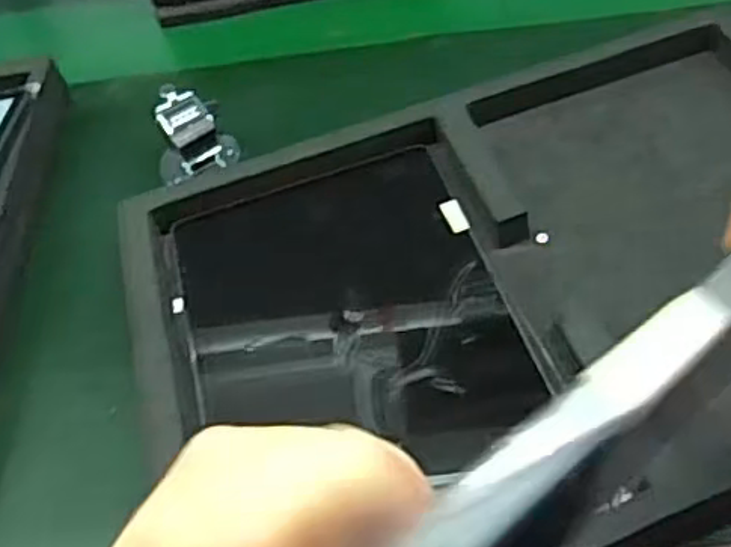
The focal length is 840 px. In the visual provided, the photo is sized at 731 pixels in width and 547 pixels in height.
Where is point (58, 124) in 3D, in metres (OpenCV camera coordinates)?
(-0.222, -0.112, 0.628)

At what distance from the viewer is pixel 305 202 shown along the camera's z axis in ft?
1.714

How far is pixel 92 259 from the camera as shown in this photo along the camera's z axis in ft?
1.916

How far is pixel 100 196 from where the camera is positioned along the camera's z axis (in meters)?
0.615

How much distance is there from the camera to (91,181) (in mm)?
620

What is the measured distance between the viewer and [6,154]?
568mm

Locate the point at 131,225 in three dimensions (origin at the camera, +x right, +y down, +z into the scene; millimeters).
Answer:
(-138, -32, 521)

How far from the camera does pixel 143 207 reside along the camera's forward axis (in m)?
0.529

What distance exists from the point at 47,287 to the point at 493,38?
348 mm

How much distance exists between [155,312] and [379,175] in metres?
0.155

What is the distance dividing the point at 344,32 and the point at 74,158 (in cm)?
28.6

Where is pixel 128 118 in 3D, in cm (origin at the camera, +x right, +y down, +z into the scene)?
(-18.1, -12.3, 65.7)

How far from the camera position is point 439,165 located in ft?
1.708

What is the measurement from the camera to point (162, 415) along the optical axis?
43.5 cm

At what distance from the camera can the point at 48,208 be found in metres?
0.592
